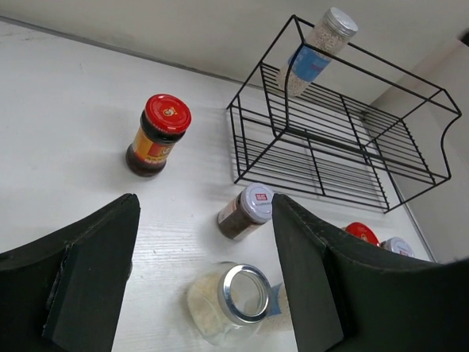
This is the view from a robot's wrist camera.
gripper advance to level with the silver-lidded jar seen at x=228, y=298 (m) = 0.02
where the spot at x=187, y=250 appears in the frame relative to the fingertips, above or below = below
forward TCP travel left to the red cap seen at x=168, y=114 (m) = 0.23
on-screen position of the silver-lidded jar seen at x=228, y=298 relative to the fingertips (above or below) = below
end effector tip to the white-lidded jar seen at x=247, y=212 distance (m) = 0.31
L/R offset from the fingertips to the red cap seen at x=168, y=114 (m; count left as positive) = +0.06
